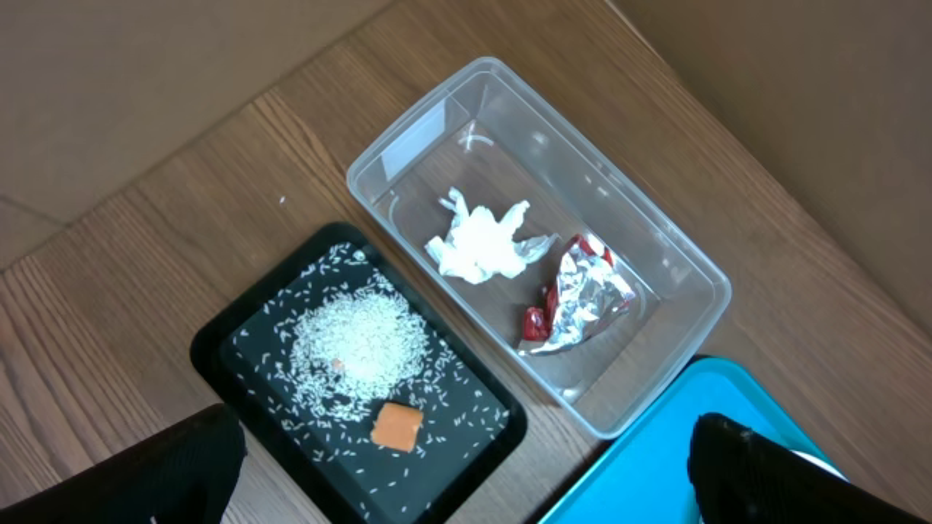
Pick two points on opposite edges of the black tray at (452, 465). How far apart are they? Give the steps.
Real size ≈ 19.8 cm
Edge pixels: (280, 463), (439, 318)
Apparent size = √((439 - 280)² + (463 - 318)²) = 215 px
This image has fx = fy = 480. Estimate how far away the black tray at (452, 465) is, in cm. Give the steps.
Distance = focal length · real size / apparent size = 480 · 19.8 / 215 = 44.2 cm
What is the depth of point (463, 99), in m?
0.456
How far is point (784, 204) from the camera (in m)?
0.551
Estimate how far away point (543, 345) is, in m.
0.441
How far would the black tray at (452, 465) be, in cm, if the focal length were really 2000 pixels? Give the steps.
Distance = focal length · real size / apparent size = 2000 · 19.8 / 215 = 184.2 cm
